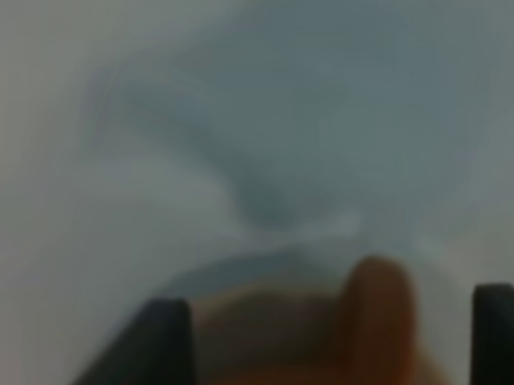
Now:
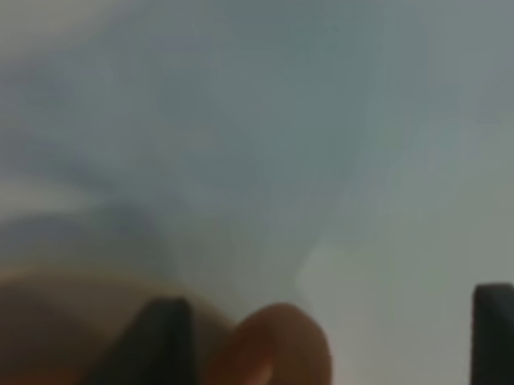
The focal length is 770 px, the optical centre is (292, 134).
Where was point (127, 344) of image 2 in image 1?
on the gripper
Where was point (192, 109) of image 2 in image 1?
[430, 178]
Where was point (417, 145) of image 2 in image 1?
out of view
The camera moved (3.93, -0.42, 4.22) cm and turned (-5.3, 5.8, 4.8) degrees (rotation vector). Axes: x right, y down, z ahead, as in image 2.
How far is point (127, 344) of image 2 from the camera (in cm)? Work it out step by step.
Same point in image 1: it moves with the camera, so can't triangulate
Depth ≈ 10.1 cm
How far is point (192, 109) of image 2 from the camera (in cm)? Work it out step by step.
Same point in image 1: (430, 178)
Lens distortion: small
Corrected for the turn = (430, 178) rotated by (5.3, -5.8, -4.8) degrees = (351, 98)
Disparity in x = 351 - 192 = 159 px
Pixels from centre = 351 - 292 = 59 px
Depth = (focal length * move right - pixels from centre * move ahead) / disparity = (770 * 3.93 - 59 * 4.22) / 159 = (3026.1 - 248.98) / 159 = 2777.12 / 159 = 17.5 cm
